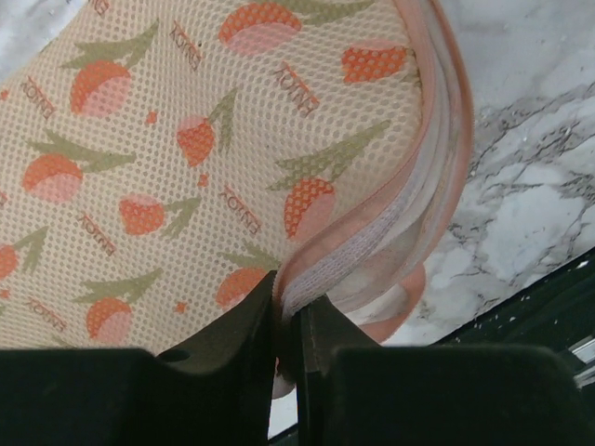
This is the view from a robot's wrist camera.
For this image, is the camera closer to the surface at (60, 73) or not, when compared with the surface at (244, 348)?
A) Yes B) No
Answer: B
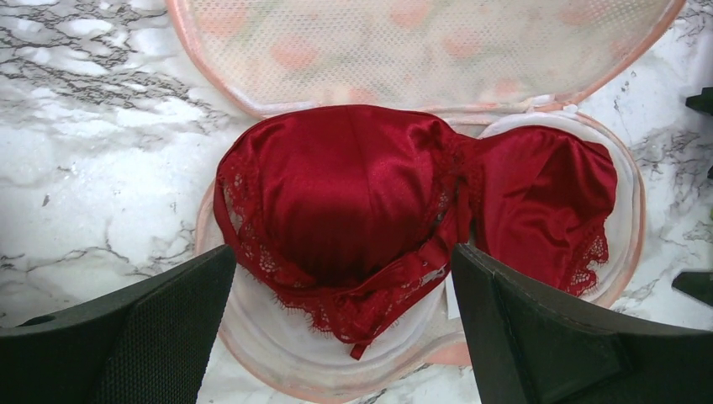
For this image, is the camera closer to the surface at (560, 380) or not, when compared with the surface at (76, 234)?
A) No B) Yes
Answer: B
